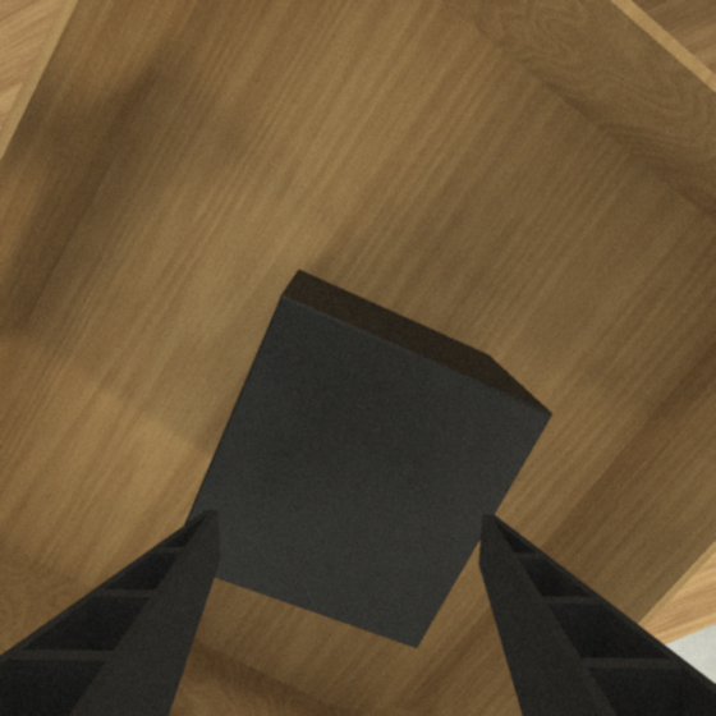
end effector approach offset of the box near <363, 462> (cm) ... 1.8
the box near <363, 462> up/down offset (gripper frame) (cm) ... up: 1.2
the bin near <398, 201> depth along approach from fingertips (cm) ... 8.3
approach-axis distance from the jaw tips to pixel <311, 40> (cm) ... 8.1
TCP aim correction toward pixel <622, 326> (cm) ... right: 10.6 and up: 3.7
the box near <363, 462> lateral offset from jaws (cm) ... right: 0.4
remaining gripper advance to pixel <622, 326> (cm) ... 8.7
